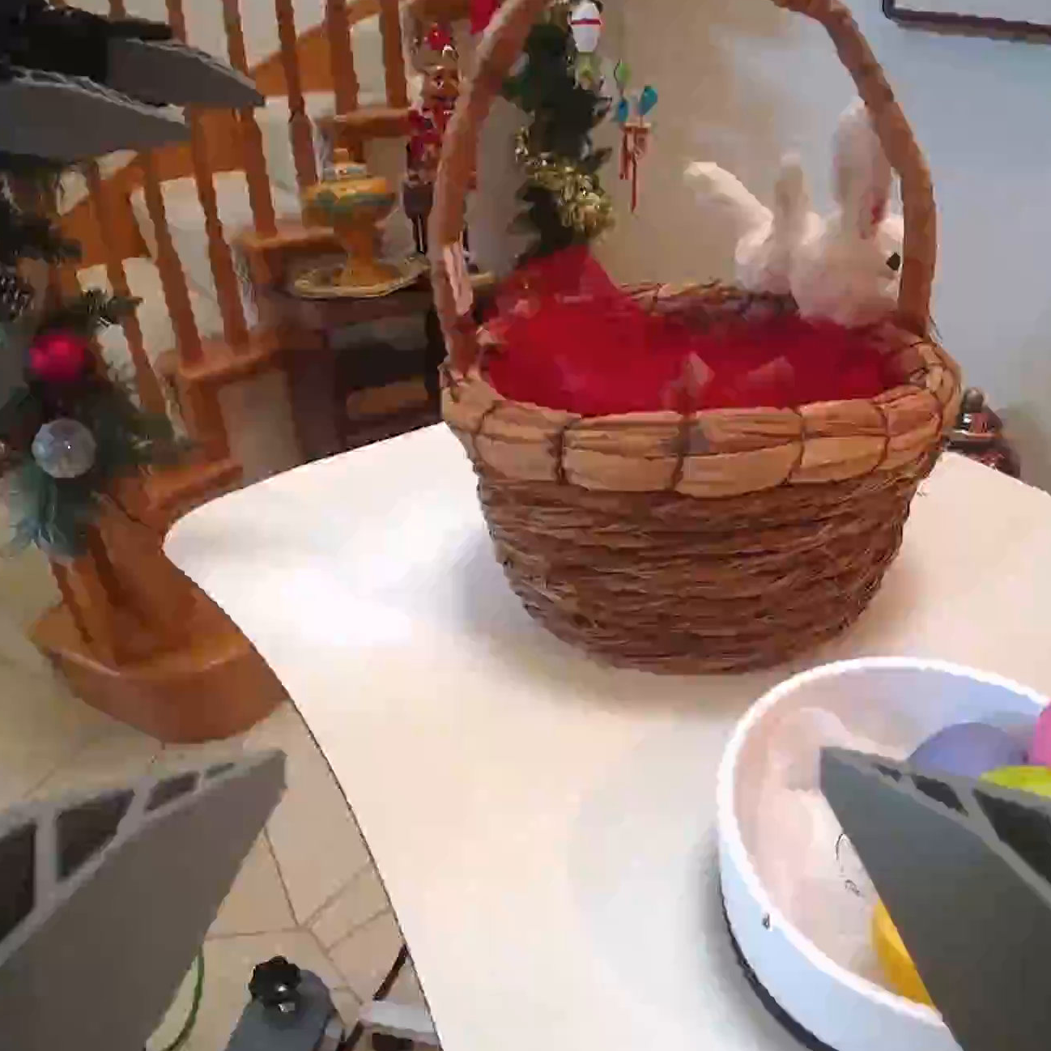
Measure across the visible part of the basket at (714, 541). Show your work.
Physical span ≈ 22.9 cm
Edges: (445, 334), (934, 258)
Apparent span = √((934 - 445)² + (334 - 258)²) = 495 px
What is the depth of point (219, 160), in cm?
133.7
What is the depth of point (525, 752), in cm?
31.8
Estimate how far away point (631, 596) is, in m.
0.325
